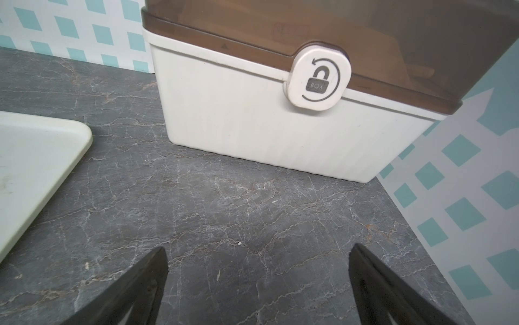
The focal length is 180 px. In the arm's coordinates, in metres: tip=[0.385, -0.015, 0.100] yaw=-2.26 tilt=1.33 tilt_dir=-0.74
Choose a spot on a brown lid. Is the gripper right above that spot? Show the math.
Brown lid: at (238, 30)
Going straight down, the gripper lands at: (233, 307)
Gap right in the image ≈ -0.033 m (as if seen from straight overhead; perspective puts the point's pixel right of the landing spot)
Gap up in the image ≈ 0.150 m
Image right, in the arm's axes = (cos(yaw), sin(yaw)) = (cos(-2.26), sin(-2.26)) = (-0.636, -0.772)
Image up, in the arm's axes = (-sin(yaw), cos(yaw)) = (0.772, -0.636)
Move = gap right * image right + gap up * image up = -0.033 * (-0.636, -0.772) + 0.150 * (0.772, -0.636) = (0.137, -0.070) m
Goal = tip + move = (0.385, -0.015) + (0.137, -0.070) = (0.522, -0.085) m
Length of the move = sqrt(0.137^2 + (-0.070)^2) = 0.154 m
Lined up (within 0.02 m)? 0.154 >= 0.02, so no
